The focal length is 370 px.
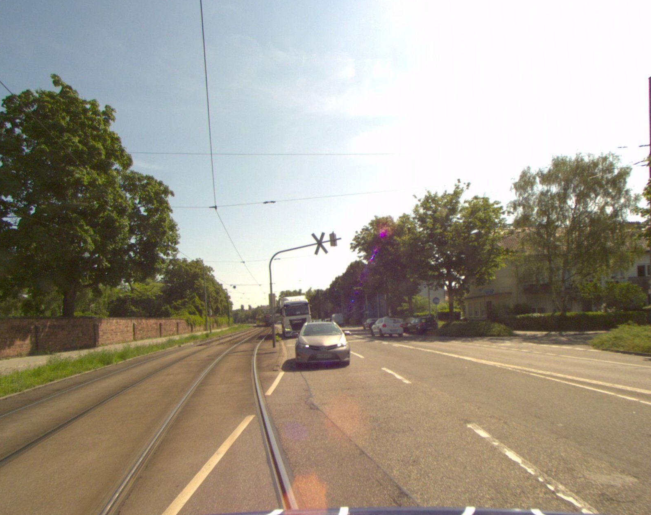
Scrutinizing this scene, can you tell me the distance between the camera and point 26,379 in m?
11.0

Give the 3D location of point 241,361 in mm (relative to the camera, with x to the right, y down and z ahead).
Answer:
(-3416, 4247, 14904)

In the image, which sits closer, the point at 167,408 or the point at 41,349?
the point at 167,408

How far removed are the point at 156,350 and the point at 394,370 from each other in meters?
14.8

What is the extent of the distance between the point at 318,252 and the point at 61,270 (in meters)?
14.2

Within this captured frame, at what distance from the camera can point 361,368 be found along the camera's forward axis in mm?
11944

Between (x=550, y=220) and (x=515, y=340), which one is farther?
(x=550, y=220)

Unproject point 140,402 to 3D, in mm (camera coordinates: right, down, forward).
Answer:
(-3991, 3142, 7896)

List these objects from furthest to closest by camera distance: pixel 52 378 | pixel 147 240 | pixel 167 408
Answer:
pixel 147 240 → pixel 52 378 → pixel 167 408

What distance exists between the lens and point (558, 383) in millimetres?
7715

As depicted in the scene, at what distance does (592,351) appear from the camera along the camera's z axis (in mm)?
14228

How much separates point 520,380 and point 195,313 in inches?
2270

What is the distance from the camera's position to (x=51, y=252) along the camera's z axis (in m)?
19.3

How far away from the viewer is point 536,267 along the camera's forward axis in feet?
96.9

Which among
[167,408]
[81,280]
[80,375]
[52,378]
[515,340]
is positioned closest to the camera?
[167,408]

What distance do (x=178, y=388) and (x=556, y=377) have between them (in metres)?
9.39

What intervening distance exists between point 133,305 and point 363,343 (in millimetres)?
62575

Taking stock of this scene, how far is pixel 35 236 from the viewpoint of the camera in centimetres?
1896

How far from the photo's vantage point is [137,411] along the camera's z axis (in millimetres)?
7027

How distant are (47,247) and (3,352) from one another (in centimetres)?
521

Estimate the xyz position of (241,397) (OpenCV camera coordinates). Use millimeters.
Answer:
(-1823, 3053, 7879)

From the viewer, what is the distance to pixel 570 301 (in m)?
33.0
